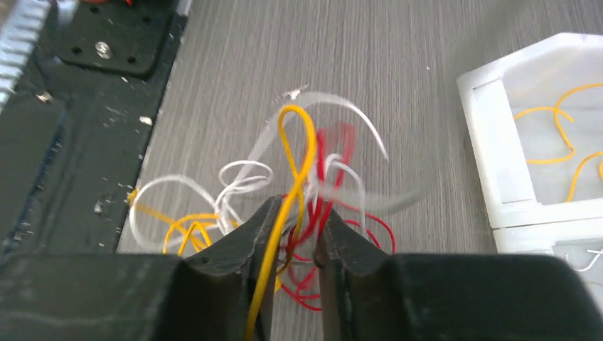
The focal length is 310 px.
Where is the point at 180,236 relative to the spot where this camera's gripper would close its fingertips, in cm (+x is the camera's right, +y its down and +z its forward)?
(-7.9, 2.7, 5.6)

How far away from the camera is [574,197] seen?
0.825 feet

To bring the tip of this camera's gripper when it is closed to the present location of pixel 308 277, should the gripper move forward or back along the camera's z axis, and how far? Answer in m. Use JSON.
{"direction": "forward", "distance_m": 0.058}

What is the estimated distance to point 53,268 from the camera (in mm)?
33

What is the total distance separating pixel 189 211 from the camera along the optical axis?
211 mm

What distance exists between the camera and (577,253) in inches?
9.25

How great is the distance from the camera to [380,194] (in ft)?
0.766

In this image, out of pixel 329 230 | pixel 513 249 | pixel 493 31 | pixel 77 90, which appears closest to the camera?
pixel 329 230

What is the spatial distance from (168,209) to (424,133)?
0.206 m

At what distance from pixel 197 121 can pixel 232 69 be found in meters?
0.054

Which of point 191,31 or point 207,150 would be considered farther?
point 191,31

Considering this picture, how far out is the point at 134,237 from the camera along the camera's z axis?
20.2 centimetres

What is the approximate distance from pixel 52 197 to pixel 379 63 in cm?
26.9

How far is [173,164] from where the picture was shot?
0.220 m

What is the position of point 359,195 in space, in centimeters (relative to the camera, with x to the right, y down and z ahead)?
(4.2, 1.8, 23.0)

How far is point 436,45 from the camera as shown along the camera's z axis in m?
0.289

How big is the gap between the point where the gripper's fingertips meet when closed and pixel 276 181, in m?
0.079

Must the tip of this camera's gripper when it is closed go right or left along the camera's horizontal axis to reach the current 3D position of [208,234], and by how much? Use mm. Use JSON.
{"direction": "left", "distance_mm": 61}

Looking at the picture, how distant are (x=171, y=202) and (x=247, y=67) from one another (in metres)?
0.124

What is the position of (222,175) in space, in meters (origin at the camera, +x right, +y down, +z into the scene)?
(-0.059, 0.003, 0.222)

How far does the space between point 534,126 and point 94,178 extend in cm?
35.6

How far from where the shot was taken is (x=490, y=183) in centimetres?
21.0

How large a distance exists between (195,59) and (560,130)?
32.2 cm

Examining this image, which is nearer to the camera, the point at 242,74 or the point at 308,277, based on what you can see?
the point at 308,277

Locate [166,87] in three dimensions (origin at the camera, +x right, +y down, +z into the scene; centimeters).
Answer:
(-10.7, -6.6, 24.0)

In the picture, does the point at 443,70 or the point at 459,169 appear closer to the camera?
the point at 459,169

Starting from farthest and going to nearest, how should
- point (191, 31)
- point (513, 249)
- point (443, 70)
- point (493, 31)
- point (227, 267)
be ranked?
point (493, 31) > point (443, 70) > point (191, 31) > point (513, 249) > point (227, 267)
